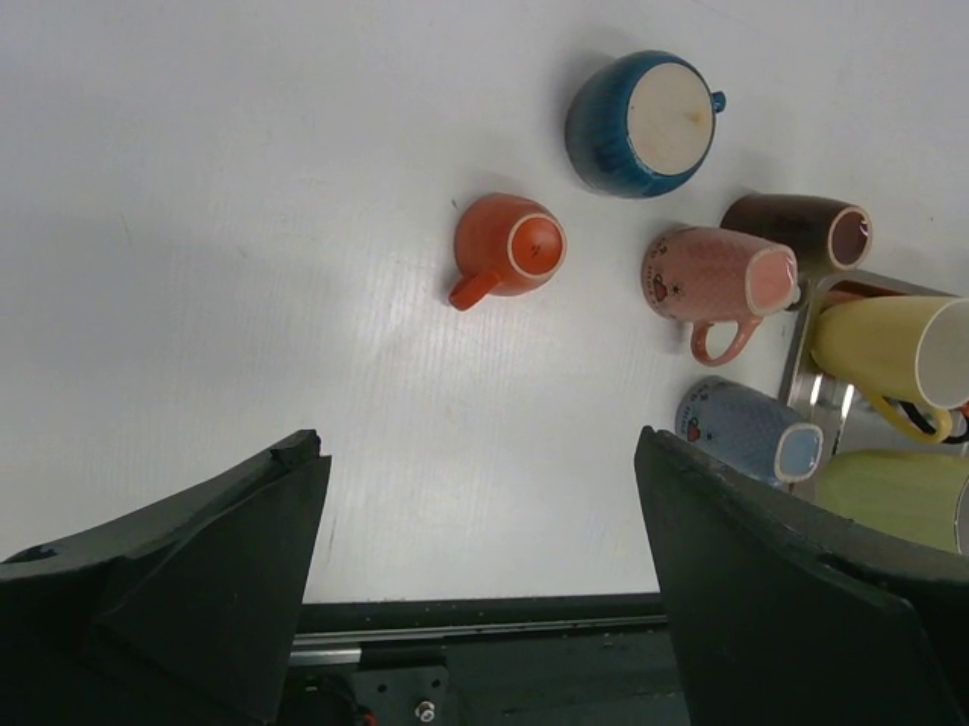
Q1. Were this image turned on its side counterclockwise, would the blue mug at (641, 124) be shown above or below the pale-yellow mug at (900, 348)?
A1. below

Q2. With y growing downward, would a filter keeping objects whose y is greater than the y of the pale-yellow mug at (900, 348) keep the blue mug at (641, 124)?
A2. no

